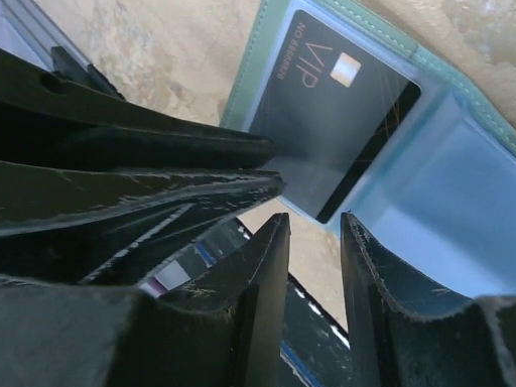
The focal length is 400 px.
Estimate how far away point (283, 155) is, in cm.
17.8
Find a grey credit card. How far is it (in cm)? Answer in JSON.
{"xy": [334, 103], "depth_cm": 15.3}
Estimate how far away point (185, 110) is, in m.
0.28
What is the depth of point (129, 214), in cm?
13.1
